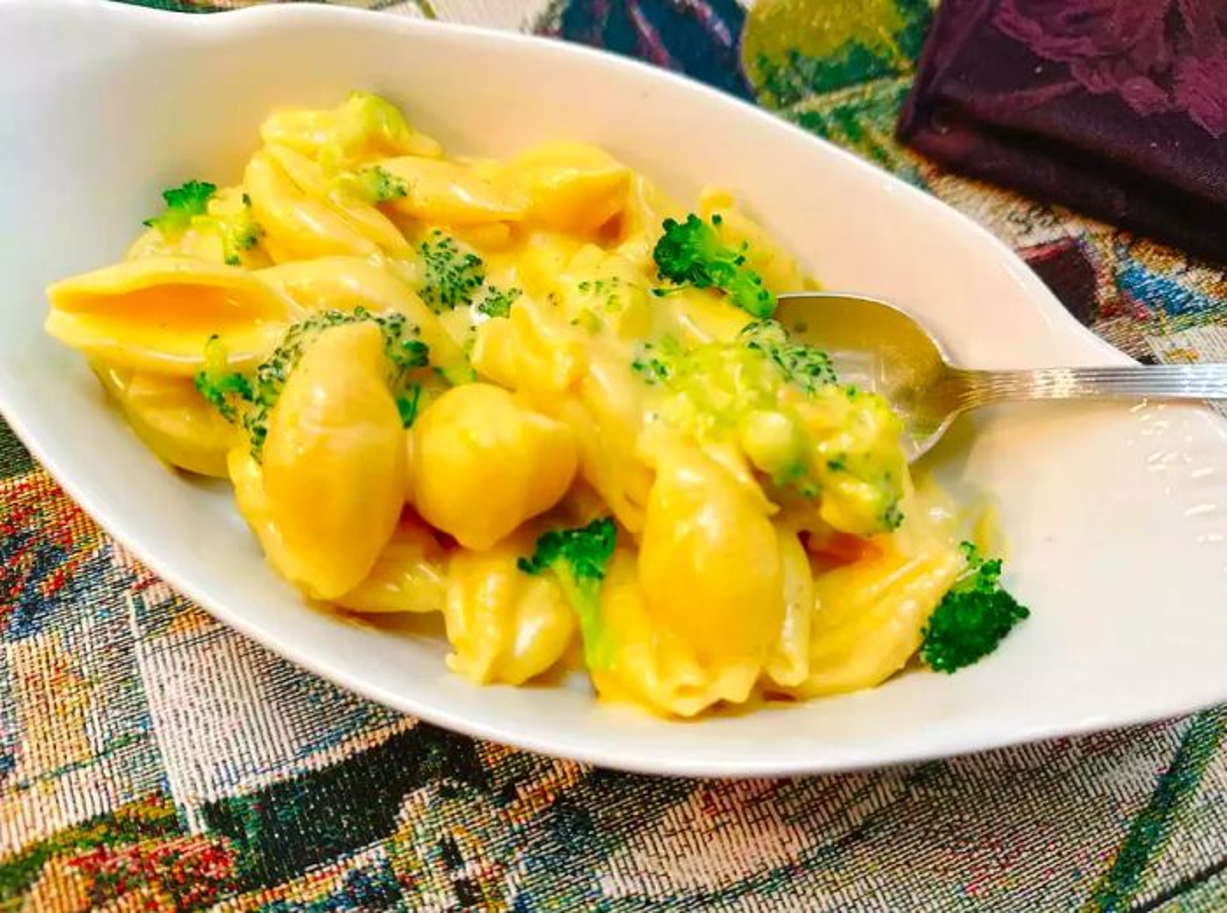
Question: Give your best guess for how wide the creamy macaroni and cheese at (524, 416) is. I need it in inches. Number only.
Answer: 3.3

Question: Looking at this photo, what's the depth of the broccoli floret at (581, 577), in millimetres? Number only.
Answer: 258

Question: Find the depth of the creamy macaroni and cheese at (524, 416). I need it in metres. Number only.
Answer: 0.256

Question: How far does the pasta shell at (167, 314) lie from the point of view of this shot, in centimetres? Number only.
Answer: 27.0

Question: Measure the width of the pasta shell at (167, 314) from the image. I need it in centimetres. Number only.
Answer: 1.8

